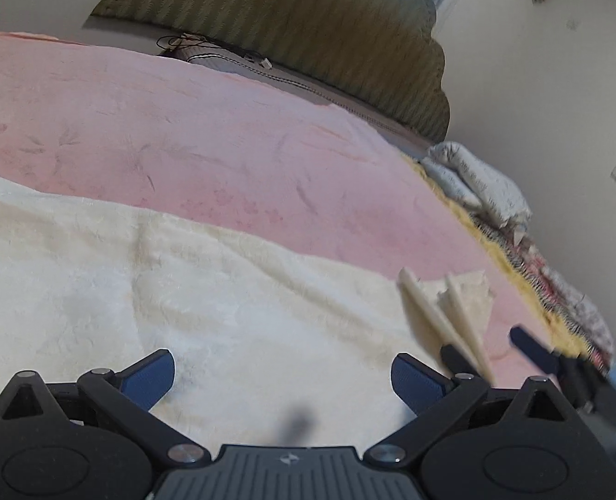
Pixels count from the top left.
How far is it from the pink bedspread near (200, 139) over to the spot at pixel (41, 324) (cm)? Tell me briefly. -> roughly 29.0cm
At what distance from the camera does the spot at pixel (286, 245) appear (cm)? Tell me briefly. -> Somewhere near 29.5cm.
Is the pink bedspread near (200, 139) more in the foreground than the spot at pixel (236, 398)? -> No.
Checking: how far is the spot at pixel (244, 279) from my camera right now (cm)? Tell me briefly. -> 22.6cm or so.
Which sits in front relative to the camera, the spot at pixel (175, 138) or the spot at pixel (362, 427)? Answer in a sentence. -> It's the spot at pixel (362, 427).
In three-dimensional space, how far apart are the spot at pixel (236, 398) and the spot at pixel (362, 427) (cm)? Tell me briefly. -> approx 8.0cm
